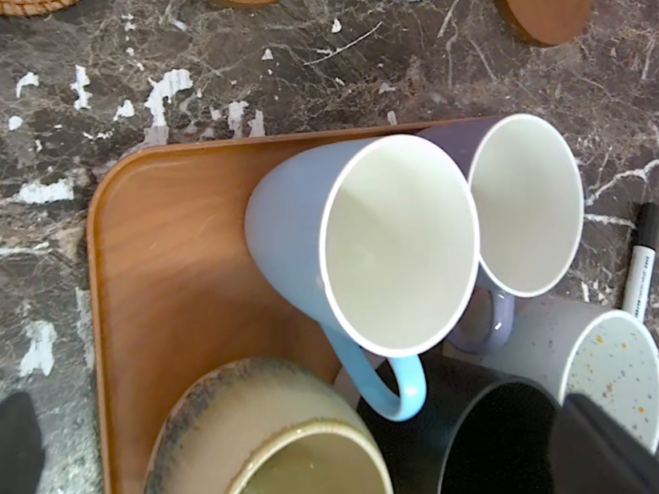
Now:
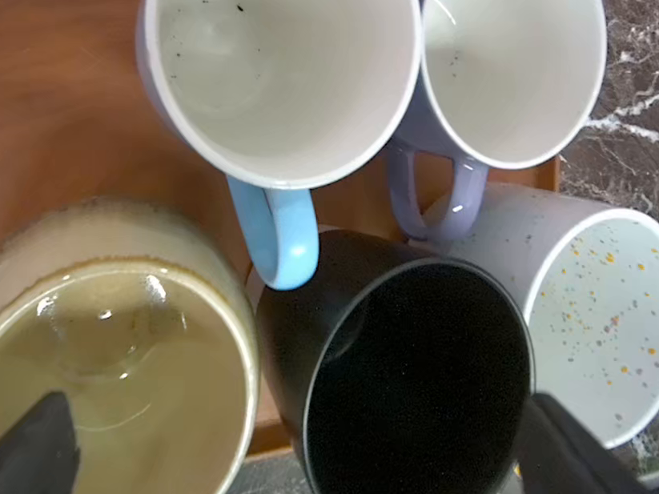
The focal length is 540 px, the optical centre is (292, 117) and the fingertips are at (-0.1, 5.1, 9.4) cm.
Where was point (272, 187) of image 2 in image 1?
[396, 356]
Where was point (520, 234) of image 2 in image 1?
[543, 340]
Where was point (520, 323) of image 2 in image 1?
[557, 410]
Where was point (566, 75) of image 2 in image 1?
[559, 216]
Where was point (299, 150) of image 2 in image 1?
[405, 320]
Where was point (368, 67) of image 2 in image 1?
[441, 250]
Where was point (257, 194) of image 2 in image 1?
[372, 352]
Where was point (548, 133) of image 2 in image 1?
[552, 263]
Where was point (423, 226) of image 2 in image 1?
[472, 342]
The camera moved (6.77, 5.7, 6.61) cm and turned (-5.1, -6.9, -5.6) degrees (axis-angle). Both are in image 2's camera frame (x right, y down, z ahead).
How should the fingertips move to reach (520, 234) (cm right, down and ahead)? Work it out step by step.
Same point in image 1: (543, 340)
Lens distortion: small, but non-square pixels can throw off triangulation
Depth ~ 21.3 cm
Right of the camera ~ 9.1 cm
Down from the camera ~ 4.4 cm
Offset = (right, down, depth) - fingertips = (9.1, 4.4, 21.3) - (-0.1, 5.1, 9.4) = (9.2, -0.7, 11.9) cm
Between the fingers? no
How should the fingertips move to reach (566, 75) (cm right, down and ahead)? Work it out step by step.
Same point in image 1: (559, 216)
Lens distortion: small, but non-square pixels can throw off triangulation
Depth ~ 22.2 cm
Right of the camera = (x - centre x) * depth / focal length = (566 - 292) * 22.2 / 540 = 11.3 cm
Down from the camera = (y - centre y) * depth / focal length = (75 - 117) * 22.2 / 540 = -1.7 cm
Offset = (right, down, depth) - fingertips = (11.3, -1.7, 22.2) - (-0.1, 5.1, 9.4) = (11.4, -6.8, 12.8) cm
Between the fingers? no
